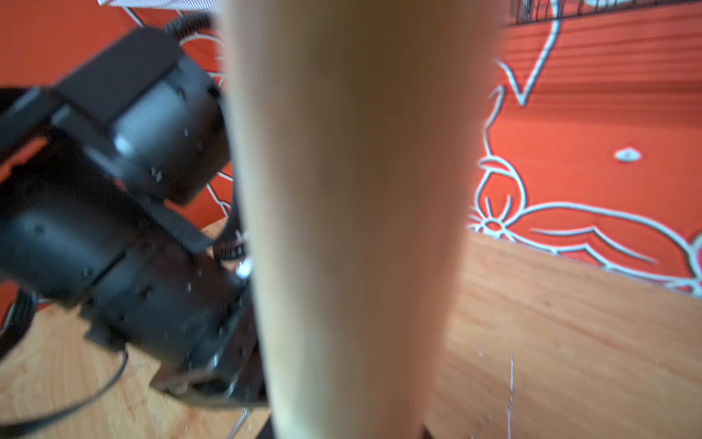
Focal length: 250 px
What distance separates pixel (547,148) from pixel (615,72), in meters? 0.093
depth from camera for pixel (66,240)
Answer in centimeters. 11.0
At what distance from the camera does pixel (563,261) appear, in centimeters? 34.6
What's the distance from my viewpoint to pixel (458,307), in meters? 0.301
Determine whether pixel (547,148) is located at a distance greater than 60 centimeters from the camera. nope
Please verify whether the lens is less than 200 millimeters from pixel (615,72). nope
